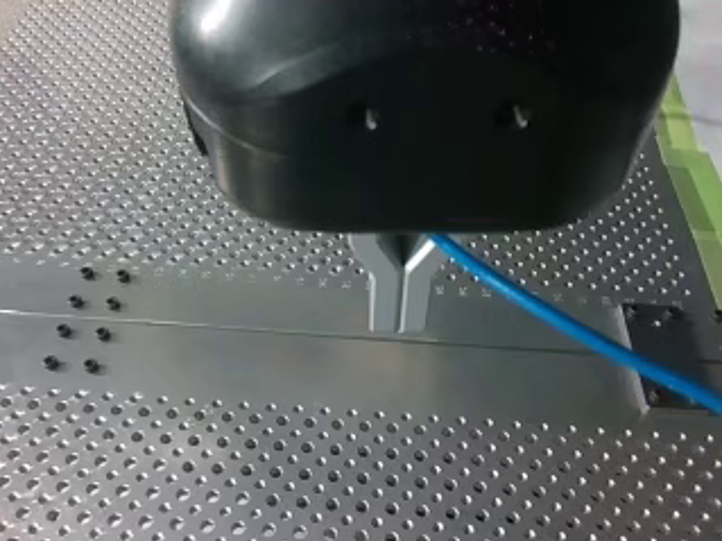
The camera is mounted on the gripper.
Q: Which one is closer to the lens, the point at (476,460) or the point at (501,250), in this image? Answer in a sentence.
A: It's the point at (476,460).
Q: Who's farther from the camera here, the point at (152,243) or the point at (71,467)? Tell me briefly.
A: Probably the point at (152,243).
Q: How far do you reckon the point at (236,225) is from the point at (476,460)? (Unit: inches) Tell me briefly.
A: Somewhere around 11.8 inches.
